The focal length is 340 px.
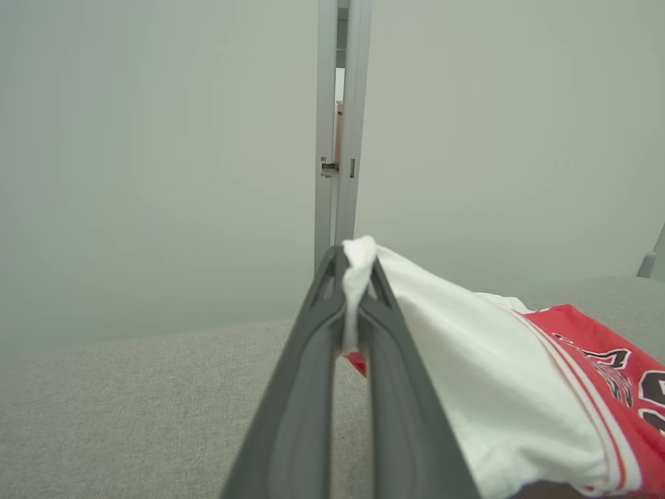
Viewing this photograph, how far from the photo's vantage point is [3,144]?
48.3cm

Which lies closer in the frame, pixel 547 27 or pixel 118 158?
pixel 118 158

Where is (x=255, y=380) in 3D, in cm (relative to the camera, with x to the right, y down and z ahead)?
(-7.0, 11.8, 31.1)

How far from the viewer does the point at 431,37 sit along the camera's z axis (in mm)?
559

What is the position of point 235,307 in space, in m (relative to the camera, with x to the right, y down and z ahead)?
(-0.196, 0.117, 0.697)

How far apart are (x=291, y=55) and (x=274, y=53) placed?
0.026 meters

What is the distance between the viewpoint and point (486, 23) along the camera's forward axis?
22.44 inches

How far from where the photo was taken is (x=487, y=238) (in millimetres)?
773

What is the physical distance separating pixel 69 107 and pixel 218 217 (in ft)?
0.877

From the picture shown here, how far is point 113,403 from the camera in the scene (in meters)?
0.284

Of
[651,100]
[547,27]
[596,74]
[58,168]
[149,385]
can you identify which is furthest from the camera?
[651,100]

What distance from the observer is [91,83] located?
480mm

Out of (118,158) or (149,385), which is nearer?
(149,385)

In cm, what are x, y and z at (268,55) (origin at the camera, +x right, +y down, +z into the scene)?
(-10.0, -30.5, 52.0)

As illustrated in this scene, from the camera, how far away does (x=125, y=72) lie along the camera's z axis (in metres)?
0.485

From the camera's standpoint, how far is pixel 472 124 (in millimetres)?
645

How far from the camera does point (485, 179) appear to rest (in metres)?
0.706

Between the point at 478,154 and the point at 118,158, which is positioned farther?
the point at 478,154

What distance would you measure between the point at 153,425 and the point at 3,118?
1.675 ft

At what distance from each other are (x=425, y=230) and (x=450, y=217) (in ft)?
0.201

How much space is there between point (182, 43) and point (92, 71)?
134 millimetres

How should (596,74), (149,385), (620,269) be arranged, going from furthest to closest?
(620,269) > (596,74) > (149,385)

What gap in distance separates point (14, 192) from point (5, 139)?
0.264 ft
